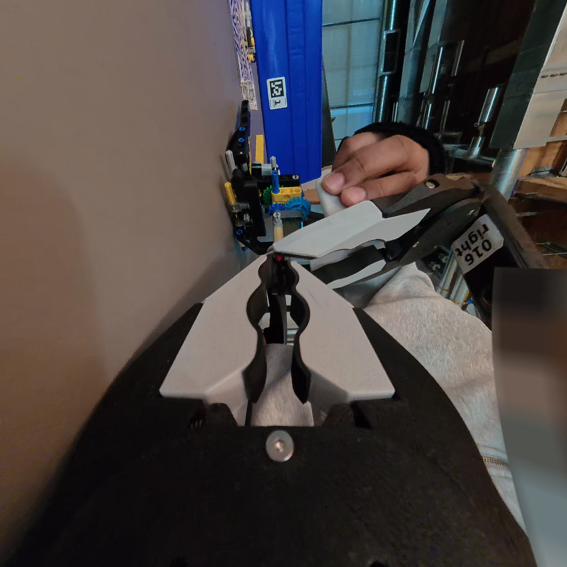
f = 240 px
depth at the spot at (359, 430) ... 53 mm.
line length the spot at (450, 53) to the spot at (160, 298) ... 5230 mm.
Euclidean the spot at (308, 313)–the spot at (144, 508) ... 67 mm.
